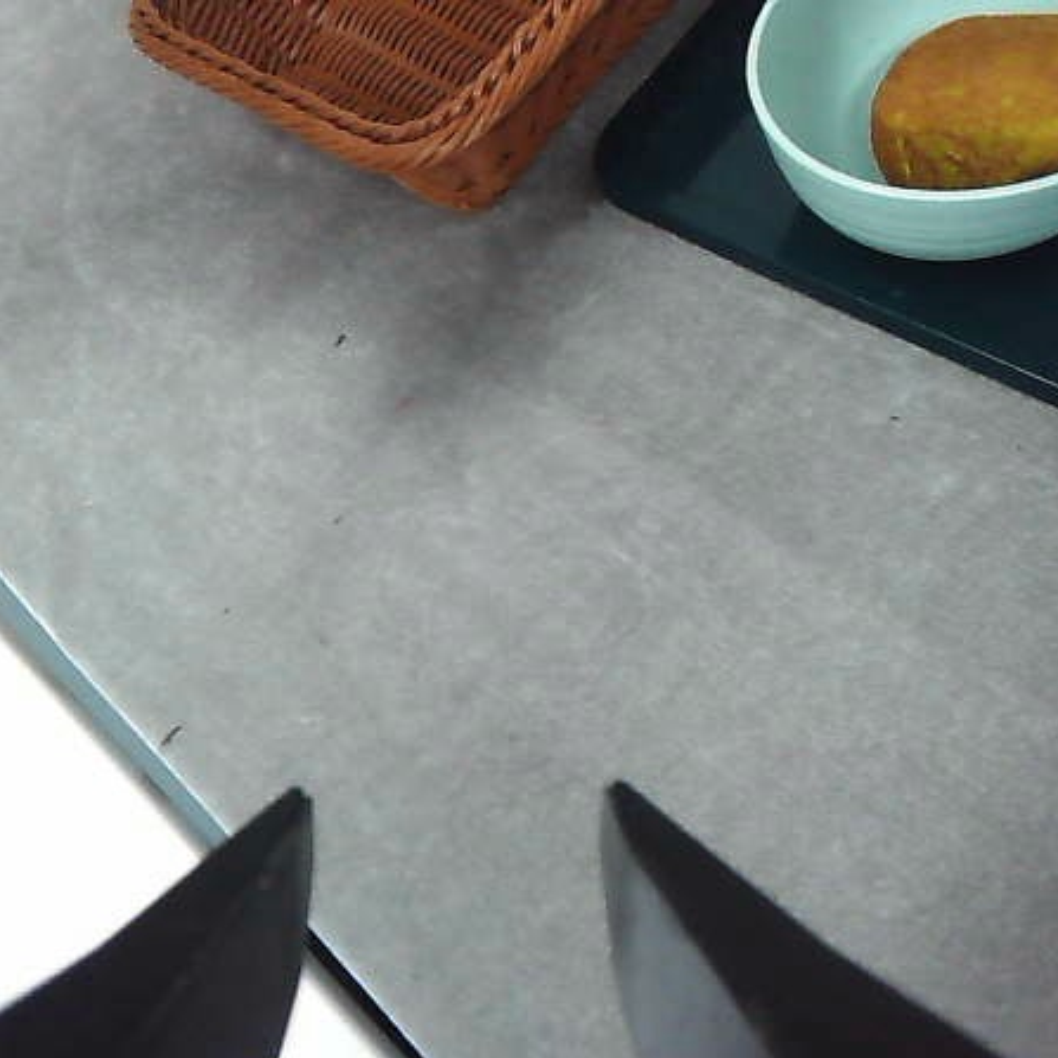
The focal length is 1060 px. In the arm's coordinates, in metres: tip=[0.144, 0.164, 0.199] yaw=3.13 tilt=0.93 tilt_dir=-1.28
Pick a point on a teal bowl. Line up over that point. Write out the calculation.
Teal bowl: at (820, 53)
Spot straight below the gripper: (711, 1001)
Error right in the picture: about 0.071 m
Error up in the picture: about 0.270 m
Picture right, in the arm's axes = (cos(yaw), sin(yaw)) = (cos(3.13), sin(3.13)) = (-1.000, 0.012)
Picture up, in the arm's axes = (-sin(yaw), cos(yaw)) = (-0.012, -1.000)
Move = error right * picture right + error up * picture up = 0.071 * (-1.000, 0.012) + 0.270 * (-0.012, -1.000) = (-0.074, -0.269) m
Target = tip + move = (0.144, 0.164) + (-0.074, -0.269) = (0.070, -0.105) m
Distance to move = sqrt((-0.074)^2 + (-0.269)^2) = 0.279 m
Lined up to begin with (within 0.02 m)? 0.279 >= 0.02, so no
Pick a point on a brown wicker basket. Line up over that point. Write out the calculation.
Brown wicker basket: at (472, 128)
Spot straight below the gripper: (711, 1001)
Error right in the picture: about -0.037 m
Error up in the picture: about 0.255 m
Picture right, in the arm's axes = (cos(yaw), sin(yaw)) = (cos(3.13), sin(3.13)) = (-1.000, 0.012)
Picture up, in the arm's axes = (-sin(yaw), cos(yaw)) = (-0.012, -1.000)
Move = error right * picture right + error up * picture up = -0.037 * (-1.000, 0.012) + 0.255 * (-0.012, -1.000) = (0.034, -0.255) m
Target = tip + move = (0.144, 0.164) + (0.034, -0.255) = (0.178, -0.091) m
Distance to move = sqrt(0.034^2 + (-0.255)^2) = 0.257 m
Lined up to begin with (within 0.02 m)? 0.257 >= 0.02, so no
